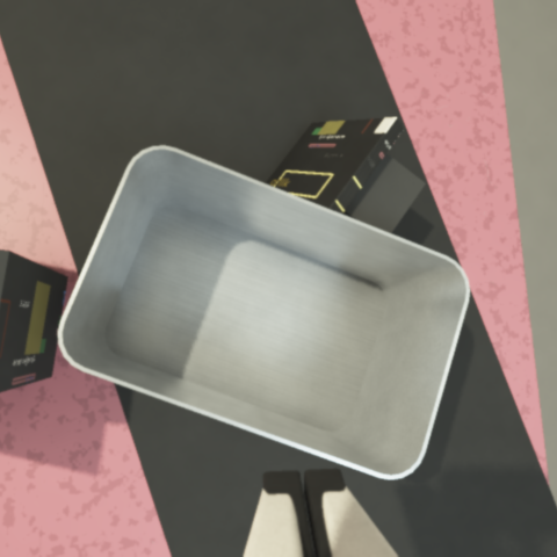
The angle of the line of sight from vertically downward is 13 degrees.
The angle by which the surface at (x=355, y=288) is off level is 0 degrees.
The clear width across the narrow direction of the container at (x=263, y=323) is 4.2 inches.
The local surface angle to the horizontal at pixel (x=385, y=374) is 90 degrees.
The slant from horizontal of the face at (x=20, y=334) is 90 degrees.
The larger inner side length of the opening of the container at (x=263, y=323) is 6.7 inches.
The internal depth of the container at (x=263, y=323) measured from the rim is 3.7 inches.
